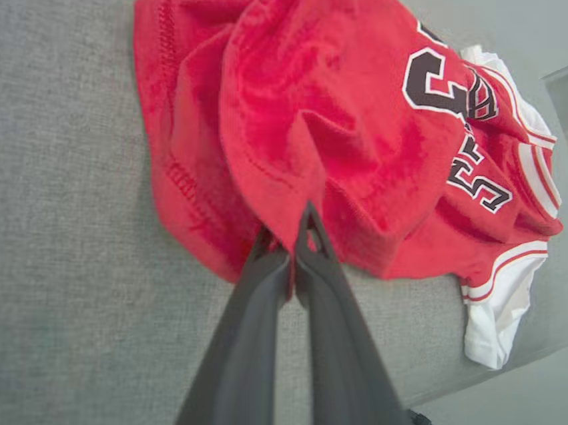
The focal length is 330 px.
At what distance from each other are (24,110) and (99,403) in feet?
0.358

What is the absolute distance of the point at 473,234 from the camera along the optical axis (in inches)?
9.67

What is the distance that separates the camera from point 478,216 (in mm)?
236

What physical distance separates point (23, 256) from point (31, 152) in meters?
0.036

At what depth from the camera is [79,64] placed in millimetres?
120

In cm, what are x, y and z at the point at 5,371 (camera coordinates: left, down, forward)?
(9.1, 5.2, 10.4)

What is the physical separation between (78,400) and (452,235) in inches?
9.37

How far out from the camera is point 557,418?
1000 millimetres

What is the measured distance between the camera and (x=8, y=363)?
10.5 centimetres

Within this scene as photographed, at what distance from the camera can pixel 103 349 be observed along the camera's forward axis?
0.120m

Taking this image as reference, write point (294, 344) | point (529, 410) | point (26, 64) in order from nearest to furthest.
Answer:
point (26, 64), point (294, 344), point (529, 410)

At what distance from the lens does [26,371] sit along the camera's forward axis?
0.353 ft

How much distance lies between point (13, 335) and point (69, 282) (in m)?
0.023

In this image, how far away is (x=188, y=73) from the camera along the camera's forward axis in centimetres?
12.6

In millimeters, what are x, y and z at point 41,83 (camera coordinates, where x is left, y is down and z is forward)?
(88, -47, 113)

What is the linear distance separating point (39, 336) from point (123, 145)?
0.074 m

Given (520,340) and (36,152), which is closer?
(36,152)

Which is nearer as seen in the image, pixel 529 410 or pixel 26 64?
pixel 26 64

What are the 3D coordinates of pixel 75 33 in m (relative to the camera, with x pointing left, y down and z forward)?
(0.082, -0.070, 0.120)

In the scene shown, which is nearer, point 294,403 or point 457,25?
point 294,403

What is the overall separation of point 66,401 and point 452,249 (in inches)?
9.27

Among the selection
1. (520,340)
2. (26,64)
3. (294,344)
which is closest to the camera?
(26,64)

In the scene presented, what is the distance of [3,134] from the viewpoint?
0.106 m
